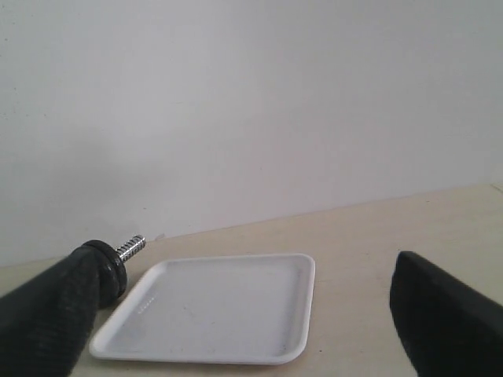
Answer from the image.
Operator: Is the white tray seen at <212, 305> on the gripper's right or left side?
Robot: Left
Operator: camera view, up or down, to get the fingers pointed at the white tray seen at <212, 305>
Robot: Down
